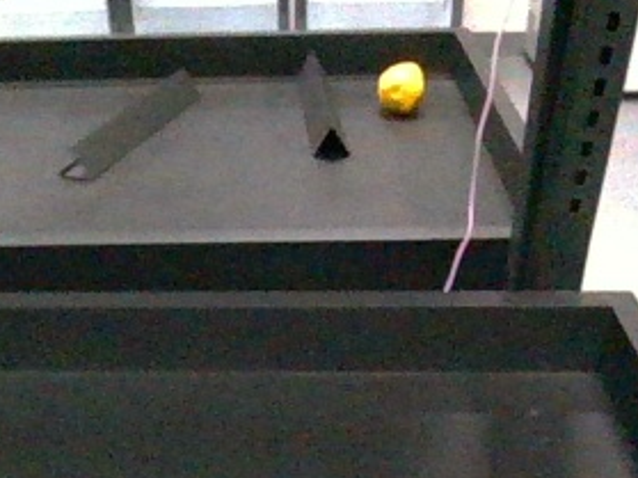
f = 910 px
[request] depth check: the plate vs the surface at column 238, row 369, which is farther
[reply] I'd need a view that shows the plate, and this one doesn't.
[request] Depth reading at the surface at column 165, row 472?
[reply] Measured from the camera, the surface at column 165, row 472 is 70.1 cm away.
[request] Distance, the surface at column 282, row 83 to the yellow fruit at column 403, row 88?
[reply] The real-world distance between the surface at column 282, row 83 and the yellow fruit at column 403, row 88 is approximately 25.0 cm.
